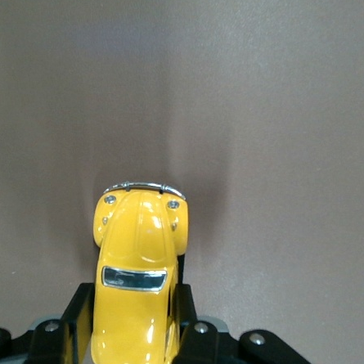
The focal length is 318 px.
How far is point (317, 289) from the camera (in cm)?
17.2
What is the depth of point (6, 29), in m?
0.162
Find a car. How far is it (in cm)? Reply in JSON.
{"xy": [138, 280], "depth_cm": 14.1}
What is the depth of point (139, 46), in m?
0.160
